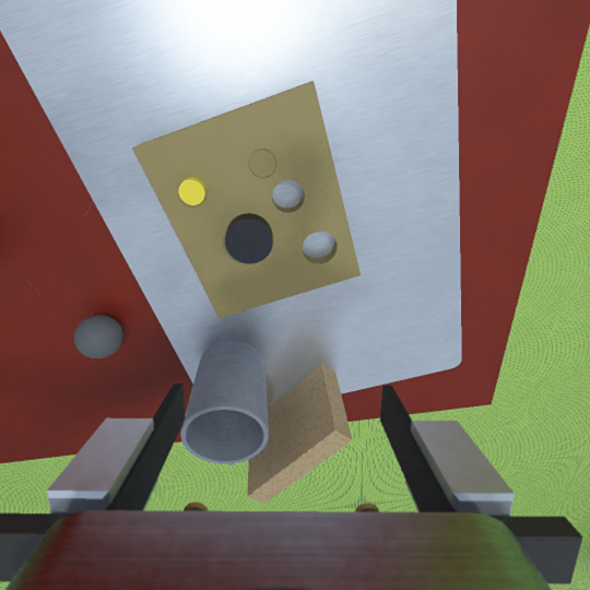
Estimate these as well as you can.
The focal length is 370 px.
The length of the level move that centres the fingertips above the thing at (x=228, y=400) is 18.9 centimeters.
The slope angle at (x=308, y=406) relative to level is 90°.
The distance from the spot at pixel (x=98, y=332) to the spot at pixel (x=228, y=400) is 13.9 centimeters.
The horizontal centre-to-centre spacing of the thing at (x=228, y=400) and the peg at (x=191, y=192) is 20.5 centimeters.
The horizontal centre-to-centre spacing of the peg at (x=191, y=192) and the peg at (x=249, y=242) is 6.0 centimeters.
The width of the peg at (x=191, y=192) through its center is 2.1 centimeters.
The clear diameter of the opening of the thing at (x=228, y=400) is 7.1 centimeters.
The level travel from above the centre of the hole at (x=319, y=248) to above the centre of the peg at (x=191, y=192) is 12.0 centimeters.
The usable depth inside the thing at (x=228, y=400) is 8.8 centimeters.
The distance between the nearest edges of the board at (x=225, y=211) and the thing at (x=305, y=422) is 10.4 centimeters.
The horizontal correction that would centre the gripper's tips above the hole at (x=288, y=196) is 2.1 centimeters.
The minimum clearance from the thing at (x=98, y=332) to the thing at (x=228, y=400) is 8.1 centimeters.
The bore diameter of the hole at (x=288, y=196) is 2.8 centimeters.
